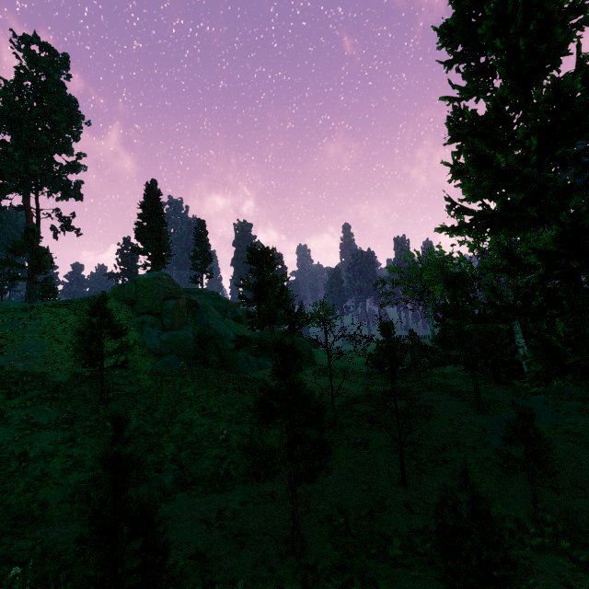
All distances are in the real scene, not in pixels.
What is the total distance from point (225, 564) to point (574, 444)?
15.7 meters

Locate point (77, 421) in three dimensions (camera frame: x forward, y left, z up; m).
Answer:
(14.41, 10.60, -6.24)

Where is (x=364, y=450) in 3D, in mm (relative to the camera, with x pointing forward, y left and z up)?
(15328, -3664, -8119)

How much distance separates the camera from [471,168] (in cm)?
1095

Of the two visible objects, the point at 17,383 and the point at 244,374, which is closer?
the point at 17,383

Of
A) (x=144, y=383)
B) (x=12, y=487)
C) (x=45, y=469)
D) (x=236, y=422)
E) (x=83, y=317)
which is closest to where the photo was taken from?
(x=12, y=487)

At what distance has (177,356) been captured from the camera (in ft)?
94.9

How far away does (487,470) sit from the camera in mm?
12766

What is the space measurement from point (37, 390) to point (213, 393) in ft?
31.6

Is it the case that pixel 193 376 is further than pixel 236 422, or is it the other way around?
pixel 193 376

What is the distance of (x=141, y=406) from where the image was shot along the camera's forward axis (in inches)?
682

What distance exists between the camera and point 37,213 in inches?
1722

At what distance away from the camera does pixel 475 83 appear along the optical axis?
12094mm

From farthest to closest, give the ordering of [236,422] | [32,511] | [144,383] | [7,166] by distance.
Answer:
[7,166], [144,383], [236,422], [32,511]

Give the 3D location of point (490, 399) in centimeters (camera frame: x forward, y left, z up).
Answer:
(1984, -1318, -710)

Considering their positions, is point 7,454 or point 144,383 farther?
point 144,383

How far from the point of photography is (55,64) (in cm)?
4584

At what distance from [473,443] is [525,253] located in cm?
962

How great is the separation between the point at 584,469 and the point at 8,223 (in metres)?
112

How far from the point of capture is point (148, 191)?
42.0m

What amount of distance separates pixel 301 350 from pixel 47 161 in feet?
189

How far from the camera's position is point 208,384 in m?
21.4

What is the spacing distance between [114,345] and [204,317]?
969cm
